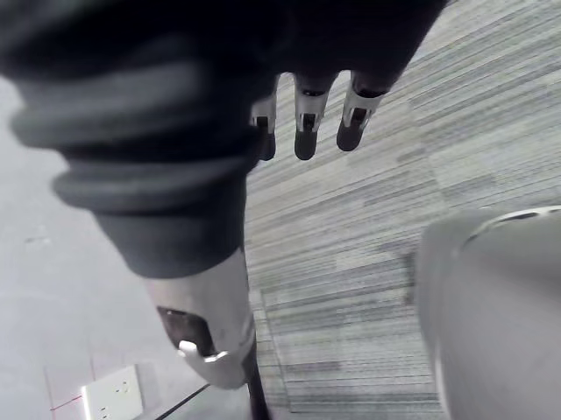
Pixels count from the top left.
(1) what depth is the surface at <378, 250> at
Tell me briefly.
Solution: Roughly 63.7cm.
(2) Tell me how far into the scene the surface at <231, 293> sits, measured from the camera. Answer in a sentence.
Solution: It's about 7.1cm away.
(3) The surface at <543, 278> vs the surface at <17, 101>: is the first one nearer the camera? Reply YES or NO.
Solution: YES
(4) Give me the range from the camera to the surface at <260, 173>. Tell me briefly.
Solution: Estimated at 81.4cm.
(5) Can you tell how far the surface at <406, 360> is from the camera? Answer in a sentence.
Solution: I'd say 59.8cm.
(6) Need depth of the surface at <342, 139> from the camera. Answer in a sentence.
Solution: That's 17.9cm.
